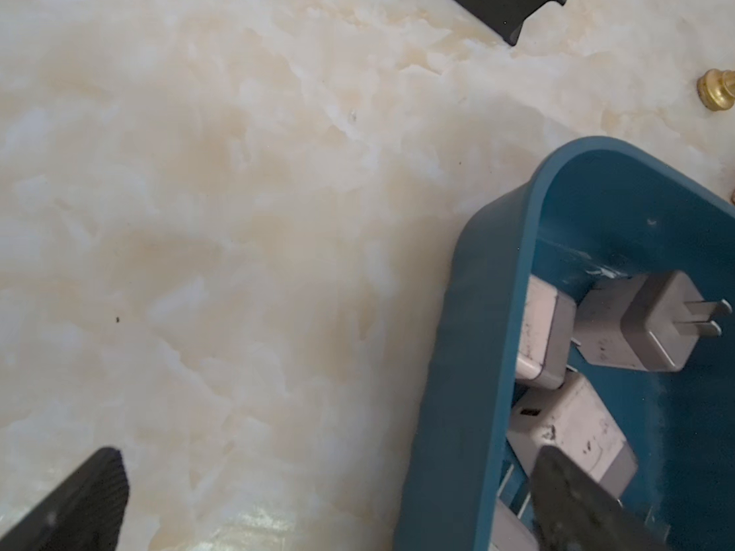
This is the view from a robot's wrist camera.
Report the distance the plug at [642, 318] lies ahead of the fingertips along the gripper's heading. 90 mm
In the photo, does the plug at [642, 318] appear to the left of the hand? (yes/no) no
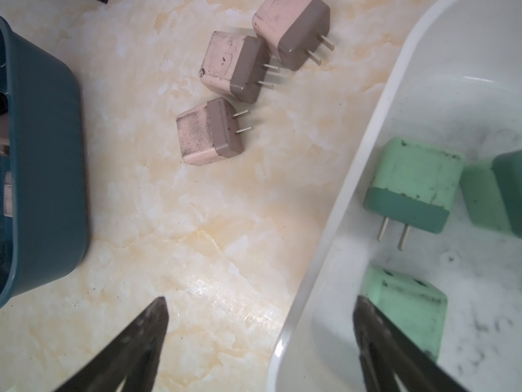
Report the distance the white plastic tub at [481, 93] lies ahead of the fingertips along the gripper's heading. 97 mm
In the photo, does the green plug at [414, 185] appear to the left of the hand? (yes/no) no
